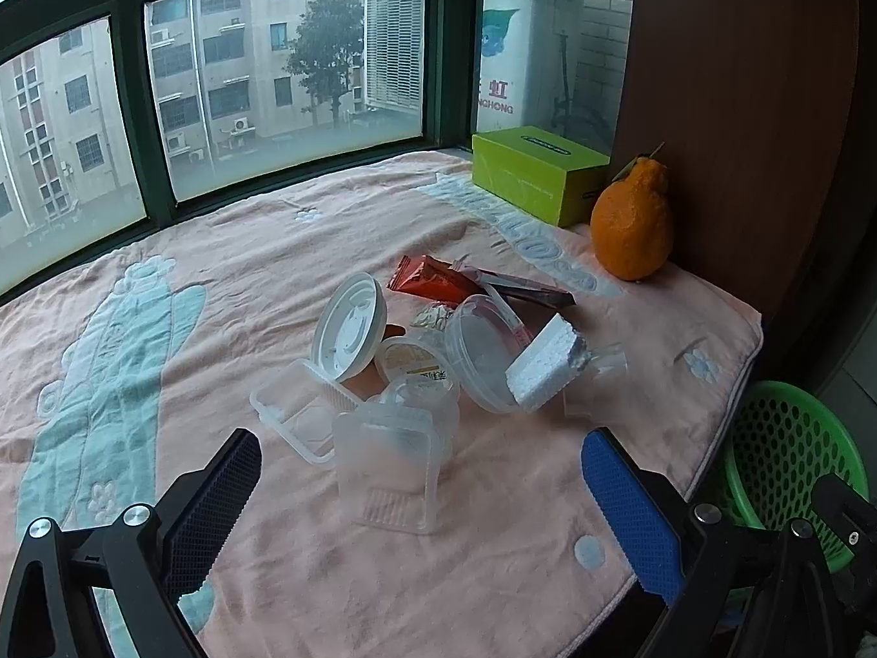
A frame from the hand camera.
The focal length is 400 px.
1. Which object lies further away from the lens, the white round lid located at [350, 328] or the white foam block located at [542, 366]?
The white round lid
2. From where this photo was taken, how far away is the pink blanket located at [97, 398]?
Around 29.2 cm
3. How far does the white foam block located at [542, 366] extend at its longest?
Around 6.5 cm
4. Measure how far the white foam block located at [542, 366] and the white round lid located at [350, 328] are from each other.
Around 16.1 cm
